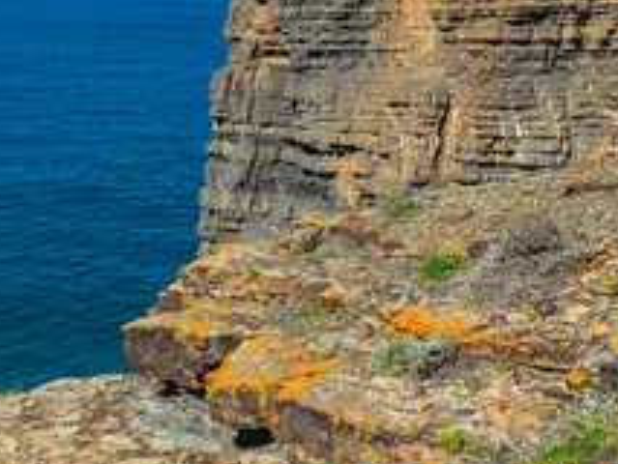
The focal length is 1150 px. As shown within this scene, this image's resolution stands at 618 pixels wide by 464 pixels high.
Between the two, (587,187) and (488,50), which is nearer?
(587,187)

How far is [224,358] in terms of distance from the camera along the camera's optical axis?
21.0 m

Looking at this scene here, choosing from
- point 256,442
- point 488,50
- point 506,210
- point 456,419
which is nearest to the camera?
point 456,419

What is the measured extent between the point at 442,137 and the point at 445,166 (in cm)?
100

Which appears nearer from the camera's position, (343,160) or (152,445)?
(152,445)

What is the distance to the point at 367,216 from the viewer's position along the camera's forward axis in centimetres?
2507

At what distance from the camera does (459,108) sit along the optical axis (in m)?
39.8

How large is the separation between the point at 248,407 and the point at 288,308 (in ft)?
9.05

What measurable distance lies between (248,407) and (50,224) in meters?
42.9

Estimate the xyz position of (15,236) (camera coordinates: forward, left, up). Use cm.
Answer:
(5778, 1501, -22)

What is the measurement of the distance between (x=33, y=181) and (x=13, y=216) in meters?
7.34

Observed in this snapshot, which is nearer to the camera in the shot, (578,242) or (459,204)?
(578,242)

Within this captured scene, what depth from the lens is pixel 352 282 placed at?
21362mm

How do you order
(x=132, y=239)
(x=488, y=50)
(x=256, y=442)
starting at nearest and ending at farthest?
(x=256, y=442) → (x=488, y=50) → (x=132, y=239)

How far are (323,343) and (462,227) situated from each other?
17.3 feet

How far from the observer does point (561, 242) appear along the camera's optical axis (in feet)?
66.5

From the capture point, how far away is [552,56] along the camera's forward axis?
126ft

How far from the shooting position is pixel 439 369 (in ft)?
57.2

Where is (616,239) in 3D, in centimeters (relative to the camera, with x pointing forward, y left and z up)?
(2004, -510, -13)

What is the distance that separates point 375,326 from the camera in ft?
63.4

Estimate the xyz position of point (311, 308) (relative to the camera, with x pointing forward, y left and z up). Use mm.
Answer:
(21089, -31, -1405)

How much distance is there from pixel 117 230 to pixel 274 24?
63.8 ft

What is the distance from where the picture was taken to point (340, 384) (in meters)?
17.8
